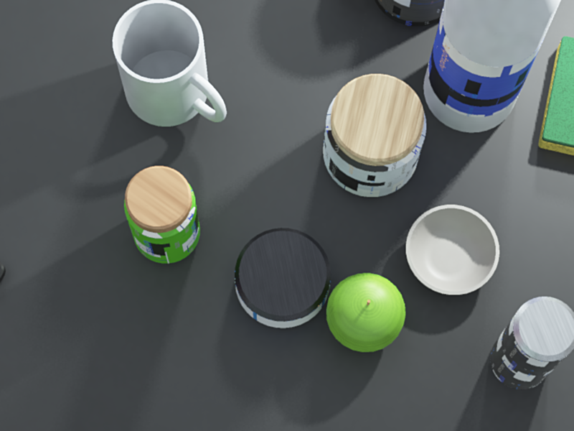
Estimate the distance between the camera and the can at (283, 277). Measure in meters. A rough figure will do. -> approx. 1.2 metres
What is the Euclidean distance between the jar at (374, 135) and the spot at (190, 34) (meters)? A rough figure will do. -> approx. 0.2 metres
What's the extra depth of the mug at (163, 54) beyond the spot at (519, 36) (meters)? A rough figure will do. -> approx. 0.2 metres
